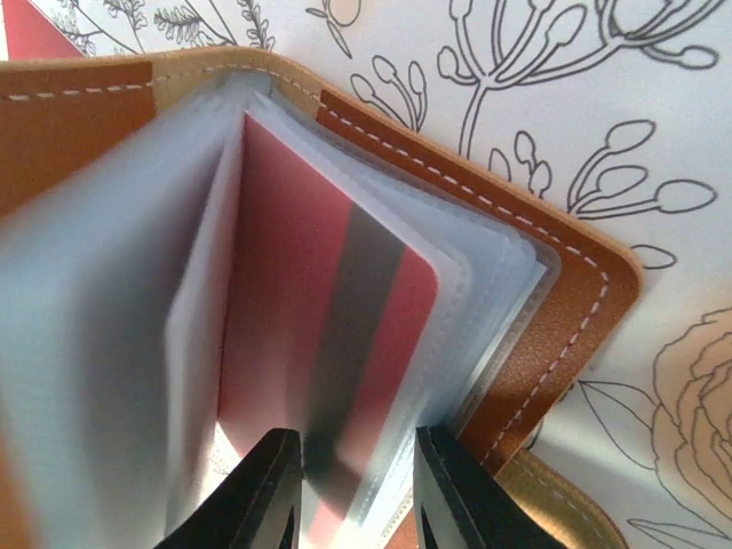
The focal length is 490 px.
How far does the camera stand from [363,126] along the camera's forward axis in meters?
0.080

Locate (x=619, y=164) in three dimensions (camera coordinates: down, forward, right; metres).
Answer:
(-0.014, 0.063, 0.032)

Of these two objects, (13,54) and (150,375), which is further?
(13,54)

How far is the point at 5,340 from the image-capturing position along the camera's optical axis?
66mm

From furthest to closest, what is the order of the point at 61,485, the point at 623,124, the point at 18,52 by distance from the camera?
the point at 18,52 → the point at 61,485 → the point at 623,124

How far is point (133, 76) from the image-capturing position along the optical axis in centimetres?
6.9

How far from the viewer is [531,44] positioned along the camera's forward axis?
0.211 feet

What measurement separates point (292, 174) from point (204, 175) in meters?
0.015

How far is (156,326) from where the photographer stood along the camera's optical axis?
85 millimetres

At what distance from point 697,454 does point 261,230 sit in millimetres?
77

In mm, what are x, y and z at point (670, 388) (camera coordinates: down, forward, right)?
(16, 68, 42)

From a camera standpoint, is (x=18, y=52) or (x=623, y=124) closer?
(x=623, y=124)

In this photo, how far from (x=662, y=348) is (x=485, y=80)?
44 millimetres

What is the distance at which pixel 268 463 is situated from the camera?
75mm

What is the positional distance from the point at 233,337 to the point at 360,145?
5.5 centimetres

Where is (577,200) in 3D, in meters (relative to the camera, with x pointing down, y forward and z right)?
(-0.010, 0.067, 0.029)

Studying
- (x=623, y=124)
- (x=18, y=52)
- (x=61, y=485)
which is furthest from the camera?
(x=18, y=52)

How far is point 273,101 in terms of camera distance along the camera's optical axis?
8.6 centimetres

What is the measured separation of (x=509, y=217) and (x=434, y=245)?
1.1 centimetres

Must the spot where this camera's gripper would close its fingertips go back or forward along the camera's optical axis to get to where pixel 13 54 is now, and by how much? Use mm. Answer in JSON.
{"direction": "forward", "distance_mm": 71}

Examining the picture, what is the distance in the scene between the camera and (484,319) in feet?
0.242

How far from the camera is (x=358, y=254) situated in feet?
0.261

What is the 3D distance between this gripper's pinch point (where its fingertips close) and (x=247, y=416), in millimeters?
39

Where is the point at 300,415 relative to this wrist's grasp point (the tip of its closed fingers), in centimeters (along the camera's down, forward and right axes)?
(-0.4, 1.0, -1.4)

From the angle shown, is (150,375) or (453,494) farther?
(150,375)

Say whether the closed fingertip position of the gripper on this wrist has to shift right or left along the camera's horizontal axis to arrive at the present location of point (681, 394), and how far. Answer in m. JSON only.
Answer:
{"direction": "right", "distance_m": 0.043}
